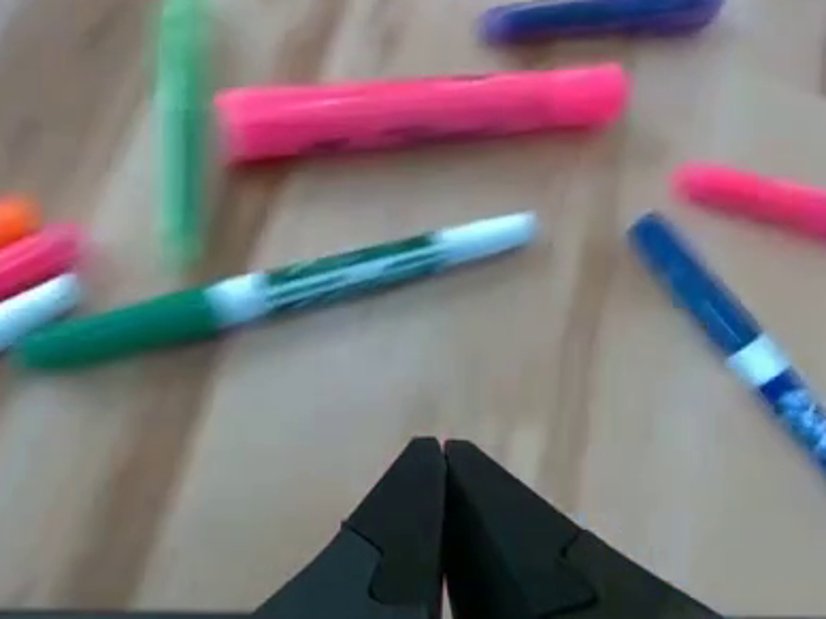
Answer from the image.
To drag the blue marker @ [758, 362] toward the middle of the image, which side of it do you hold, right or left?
Left
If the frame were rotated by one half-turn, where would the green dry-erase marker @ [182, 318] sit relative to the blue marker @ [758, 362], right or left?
Right
